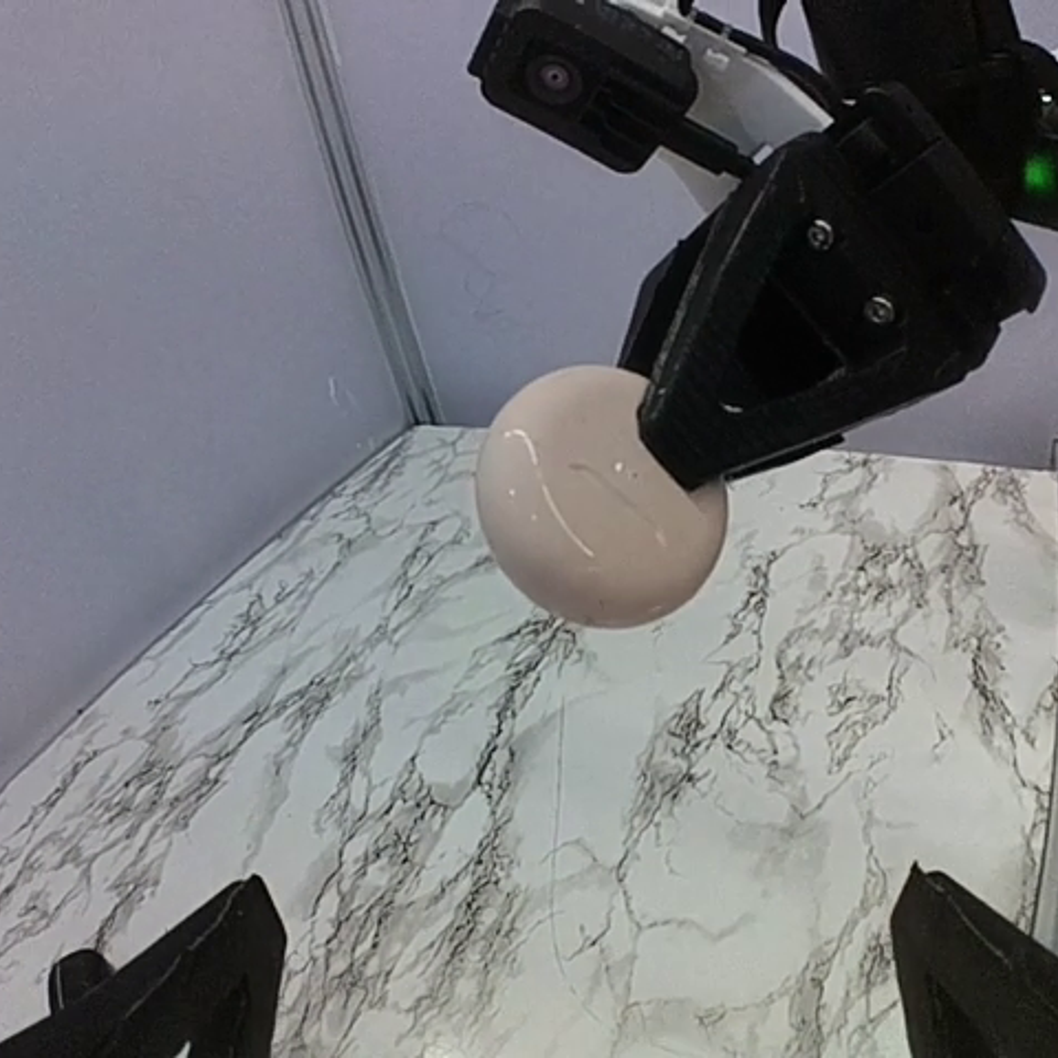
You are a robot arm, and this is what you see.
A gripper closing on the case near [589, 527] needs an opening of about 3.3 cm.
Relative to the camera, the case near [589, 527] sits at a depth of 12.5 cm.
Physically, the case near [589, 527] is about 4.8 cm in length.
